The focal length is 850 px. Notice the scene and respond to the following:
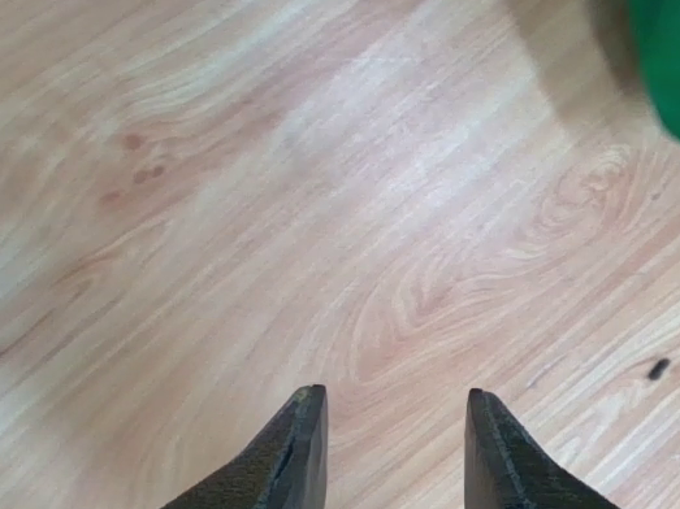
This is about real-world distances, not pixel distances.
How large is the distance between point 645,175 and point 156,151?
18.4 cm

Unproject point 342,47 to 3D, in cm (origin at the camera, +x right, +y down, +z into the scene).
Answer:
(0.1, -6.7, 28.1)

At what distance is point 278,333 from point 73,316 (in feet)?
0.219

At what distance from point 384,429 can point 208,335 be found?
7.6 centimetres

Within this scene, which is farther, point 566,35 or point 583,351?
point 583,351

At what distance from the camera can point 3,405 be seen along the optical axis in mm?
271

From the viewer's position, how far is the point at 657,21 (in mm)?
282

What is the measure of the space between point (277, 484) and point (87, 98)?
193 millimetres

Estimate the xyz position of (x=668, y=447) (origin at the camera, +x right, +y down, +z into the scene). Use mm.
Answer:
(144, 84, 354)

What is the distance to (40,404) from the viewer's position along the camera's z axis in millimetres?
274

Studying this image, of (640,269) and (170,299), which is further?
(640,269)

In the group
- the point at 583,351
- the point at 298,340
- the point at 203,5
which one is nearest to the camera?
the point at 203,5

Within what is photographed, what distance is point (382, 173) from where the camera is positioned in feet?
0.961

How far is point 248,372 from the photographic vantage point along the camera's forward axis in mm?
292

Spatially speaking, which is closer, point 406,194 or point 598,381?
point 406,194

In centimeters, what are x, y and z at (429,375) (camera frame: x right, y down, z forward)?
(3.4, 4.6, 31.3)

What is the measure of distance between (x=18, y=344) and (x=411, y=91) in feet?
0.497

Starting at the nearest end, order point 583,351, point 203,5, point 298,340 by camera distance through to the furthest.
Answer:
point 203,5 → point 298,340 → point 583,351

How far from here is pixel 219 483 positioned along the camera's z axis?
3.91 inches

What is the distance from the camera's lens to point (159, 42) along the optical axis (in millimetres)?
265

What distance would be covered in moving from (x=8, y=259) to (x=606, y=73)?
21.6cm

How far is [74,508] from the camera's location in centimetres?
28.4

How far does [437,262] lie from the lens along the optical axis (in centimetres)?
30.5
